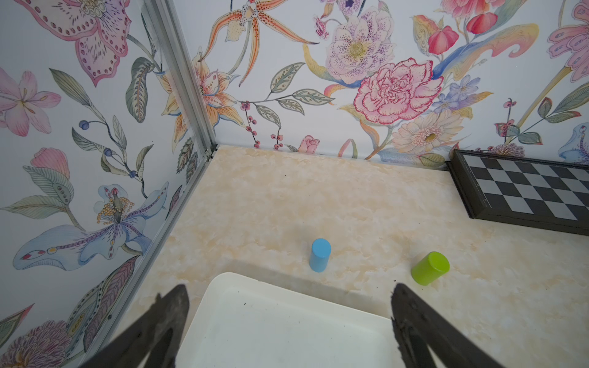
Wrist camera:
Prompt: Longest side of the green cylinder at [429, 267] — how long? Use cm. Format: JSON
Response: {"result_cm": 6.0}

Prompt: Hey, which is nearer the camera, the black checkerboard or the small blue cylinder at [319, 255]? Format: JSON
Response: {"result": "small blue cylinder"}

